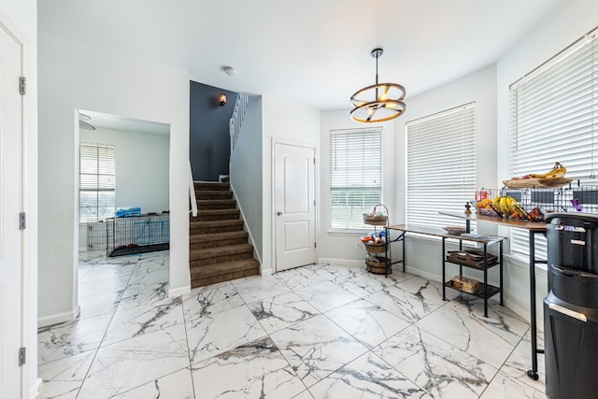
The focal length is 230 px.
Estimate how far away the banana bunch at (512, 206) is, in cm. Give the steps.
Edges: (492, 200), (528, 217)
Real size ≈ 37.4 cm
Apparent size = √((528 - 492)² + (217 - 200)²) = 40 px
Depth = focal length · real size / apparent size = 230 · 37.4 / 40 = 215.1 cm
